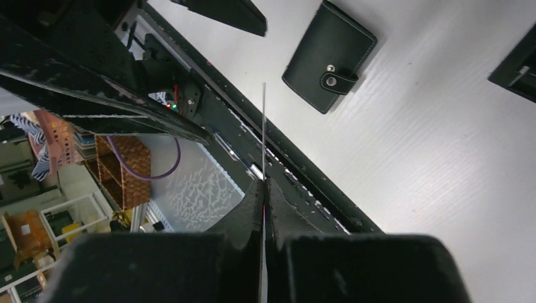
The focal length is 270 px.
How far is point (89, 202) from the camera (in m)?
4.62
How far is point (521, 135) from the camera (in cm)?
23.1
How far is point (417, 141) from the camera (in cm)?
28.7
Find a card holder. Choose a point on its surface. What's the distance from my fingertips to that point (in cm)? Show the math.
Where the fingertips would meet: at (263, 183), depth ~ 15.0 cm
Card holder: at (337, 43), depth ~ 29.6 cm
Forward = object depth - fingertip depth = 29.6 - 15.0 = 14.6 cm
Right of the fingertips ~ 7.9 cm
Down from the fingertips ~ -13.5 cm
Straight-line distance = sqrt(forward**2 + right**2 + down**2) = sqrt(14.6**2 + 7.9**2 + (-13.5)**2) = 21.4 cm
